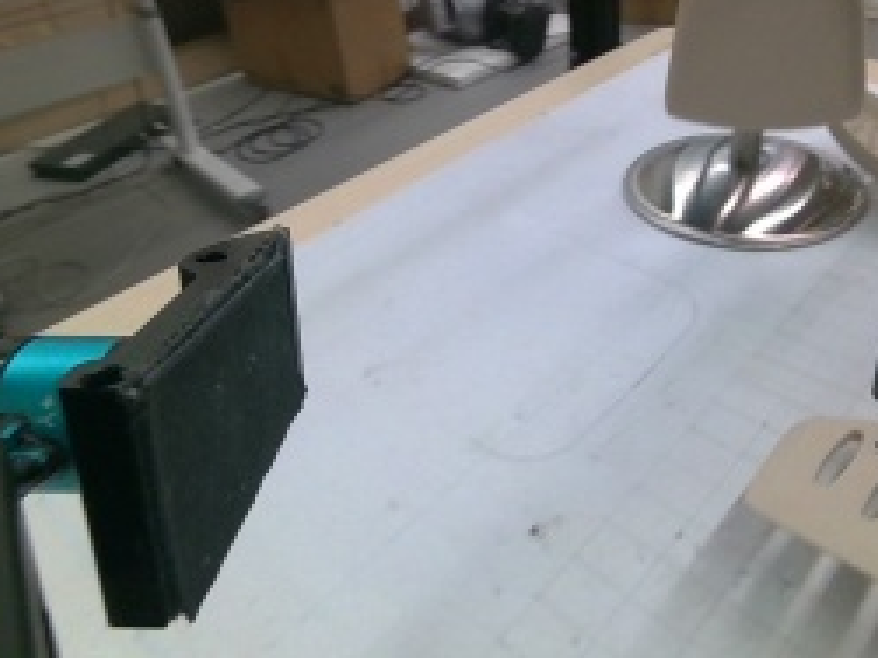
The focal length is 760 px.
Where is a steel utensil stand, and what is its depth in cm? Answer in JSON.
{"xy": [743, 190], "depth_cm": 46.3}
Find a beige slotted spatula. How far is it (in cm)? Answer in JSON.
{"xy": [876, 509], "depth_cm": 23.5}
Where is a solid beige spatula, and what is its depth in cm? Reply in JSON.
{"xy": [771, 19], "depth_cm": 38.1}
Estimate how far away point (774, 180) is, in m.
0.469
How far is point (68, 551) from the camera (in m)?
0.287
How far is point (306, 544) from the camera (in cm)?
28.3
